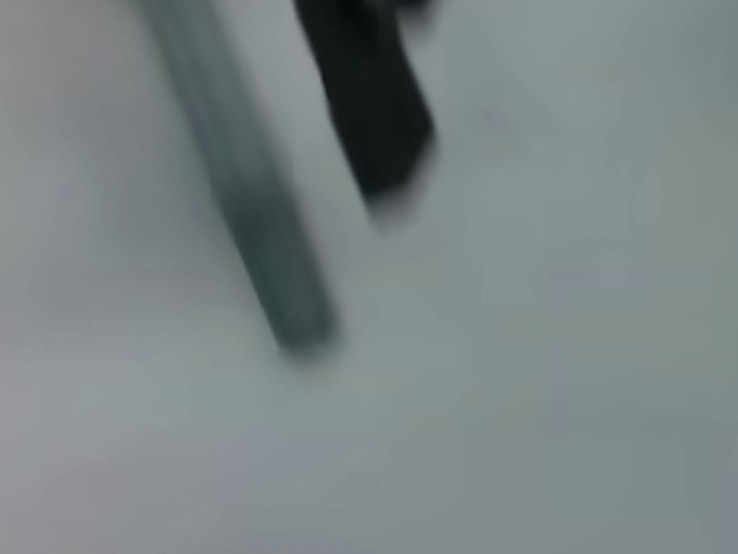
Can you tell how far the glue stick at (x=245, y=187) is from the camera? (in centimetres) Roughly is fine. 33 cm
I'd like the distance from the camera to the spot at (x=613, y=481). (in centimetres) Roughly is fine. 30 cm
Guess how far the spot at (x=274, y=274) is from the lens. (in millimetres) 316 mm
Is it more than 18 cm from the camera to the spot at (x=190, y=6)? yep
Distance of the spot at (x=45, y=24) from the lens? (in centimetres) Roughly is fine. 36 cm
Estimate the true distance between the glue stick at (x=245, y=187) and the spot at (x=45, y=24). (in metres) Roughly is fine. 0.07 m
